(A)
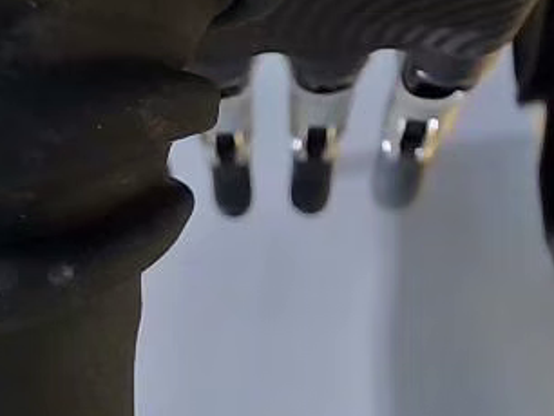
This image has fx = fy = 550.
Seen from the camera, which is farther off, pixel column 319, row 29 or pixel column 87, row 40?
pixel column 319, row 29
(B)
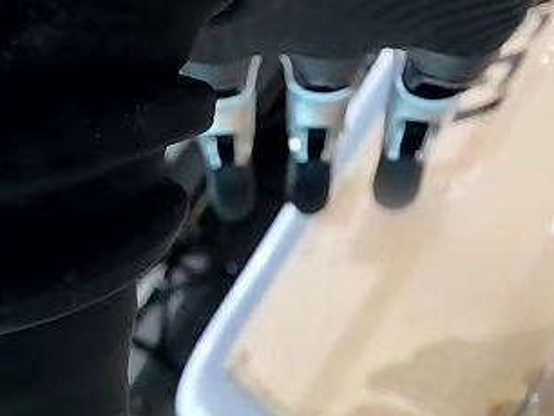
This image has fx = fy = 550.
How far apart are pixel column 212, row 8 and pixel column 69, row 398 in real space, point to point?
5.0 centimetres
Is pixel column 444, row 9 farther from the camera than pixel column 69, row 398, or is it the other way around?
pixel column 444, row 9
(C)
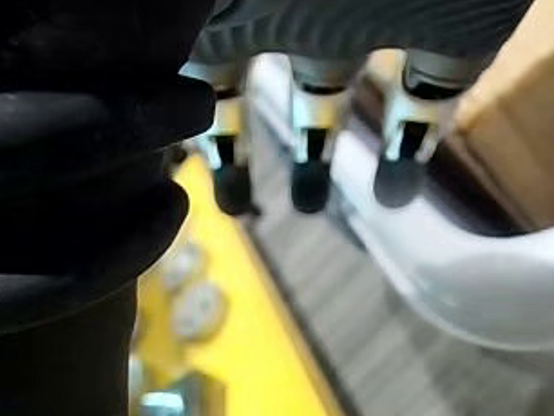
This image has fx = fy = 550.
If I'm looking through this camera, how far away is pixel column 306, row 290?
92.1 centimetres
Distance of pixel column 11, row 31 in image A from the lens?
5.0 centimetres
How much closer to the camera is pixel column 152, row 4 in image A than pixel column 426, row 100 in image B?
6.7 centimetres
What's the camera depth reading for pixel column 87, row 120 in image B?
5.5 centimetres
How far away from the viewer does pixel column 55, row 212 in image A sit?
5.9 centimetres
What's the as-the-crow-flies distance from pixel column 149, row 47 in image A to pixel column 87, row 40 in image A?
0.9 centimetres
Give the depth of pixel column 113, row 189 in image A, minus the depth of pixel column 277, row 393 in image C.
-52.6 centimetres
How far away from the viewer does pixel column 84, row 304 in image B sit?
5.9 centimetres
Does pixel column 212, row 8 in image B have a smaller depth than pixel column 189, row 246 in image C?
yes
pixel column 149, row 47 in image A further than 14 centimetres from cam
no
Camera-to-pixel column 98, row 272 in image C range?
6.0 centimetres
